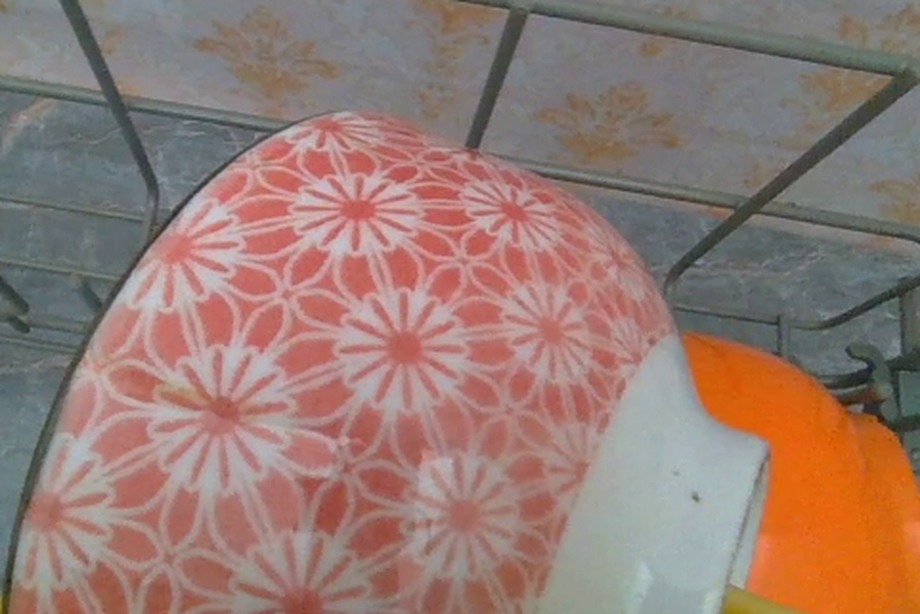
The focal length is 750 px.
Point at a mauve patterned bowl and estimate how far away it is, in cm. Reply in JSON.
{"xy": [389, 517], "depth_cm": 6.6}
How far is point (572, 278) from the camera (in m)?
0.079
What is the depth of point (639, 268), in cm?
8.8
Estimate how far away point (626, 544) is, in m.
0.070
